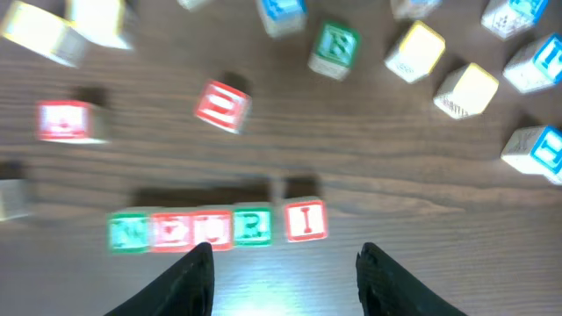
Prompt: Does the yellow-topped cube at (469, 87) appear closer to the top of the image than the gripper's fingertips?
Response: Yes.

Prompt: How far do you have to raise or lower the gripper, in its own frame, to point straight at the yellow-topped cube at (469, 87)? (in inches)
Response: You need 1 in up.

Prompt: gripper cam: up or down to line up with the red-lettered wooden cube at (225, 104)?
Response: Should be up.

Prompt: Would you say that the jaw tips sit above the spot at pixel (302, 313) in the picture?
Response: Yes.

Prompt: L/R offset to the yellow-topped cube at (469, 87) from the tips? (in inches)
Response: Roughly 6 in right.

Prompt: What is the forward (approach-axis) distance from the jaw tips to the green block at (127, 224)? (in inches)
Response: About 4 in along the axis.

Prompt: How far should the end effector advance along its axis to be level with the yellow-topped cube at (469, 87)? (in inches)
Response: Something like 6 in.

